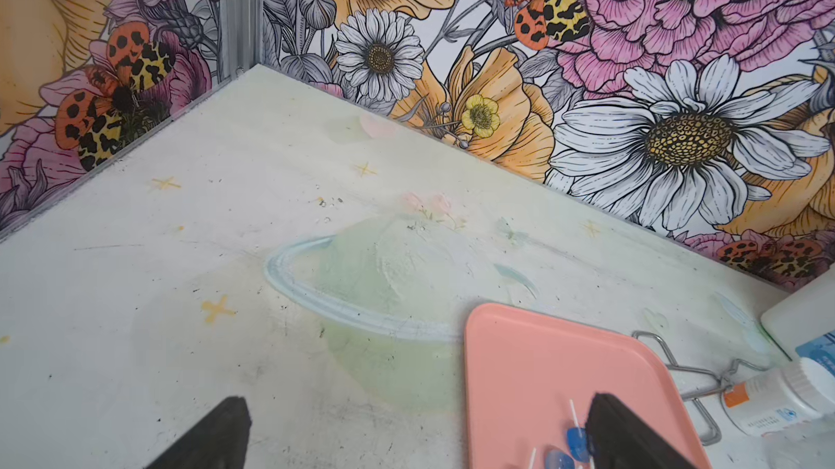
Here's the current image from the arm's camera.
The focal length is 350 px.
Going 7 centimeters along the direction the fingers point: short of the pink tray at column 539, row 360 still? Yes.
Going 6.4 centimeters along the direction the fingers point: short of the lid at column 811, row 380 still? Yes.
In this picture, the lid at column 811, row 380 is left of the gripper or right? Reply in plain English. Right, judging by the image.
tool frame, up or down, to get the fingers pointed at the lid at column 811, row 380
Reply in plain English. In gripper coordinates, pointing straight at the lid at column 811, row 380 requires the gripper to move down.
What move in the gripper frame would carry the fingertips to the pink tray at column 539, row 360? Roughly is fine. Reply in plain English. The gripper should go 11 centimeters right, 17 centimeters down and 17 centimeters forward.
